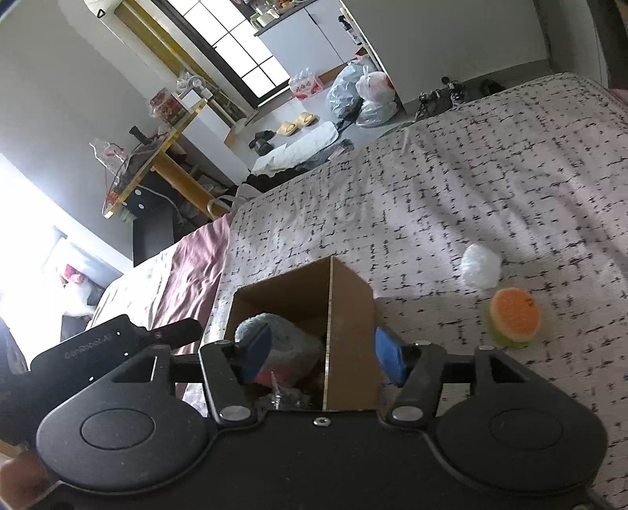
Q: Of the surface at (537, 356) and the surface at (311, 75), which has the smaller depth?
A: the surface at (537, 356)
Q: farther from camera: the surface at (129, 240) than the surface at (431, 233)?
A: yes
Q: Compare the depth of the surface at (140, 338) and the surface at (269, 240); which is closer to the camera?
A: the surface at (140, 338)
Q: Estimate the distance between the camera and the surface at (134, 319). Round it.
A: 73 cm
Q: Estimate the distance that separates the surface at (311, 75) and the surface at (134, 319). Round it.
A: 214 cm
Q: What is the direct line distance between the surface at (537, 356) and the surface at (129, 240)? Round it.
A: 174 cm
